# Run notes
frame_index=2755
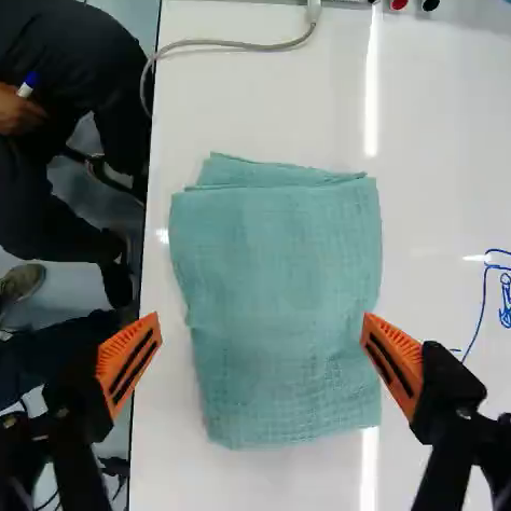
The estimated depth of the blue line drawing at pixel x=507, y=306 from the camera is 251 millimetres.
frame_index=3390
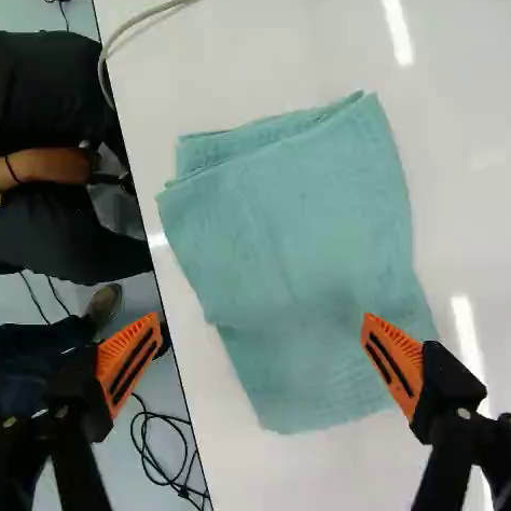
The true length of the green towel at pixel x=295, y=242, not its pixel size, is 248 millimetres.
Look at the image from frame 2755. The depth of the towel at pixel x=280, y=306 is 223 millimetres.
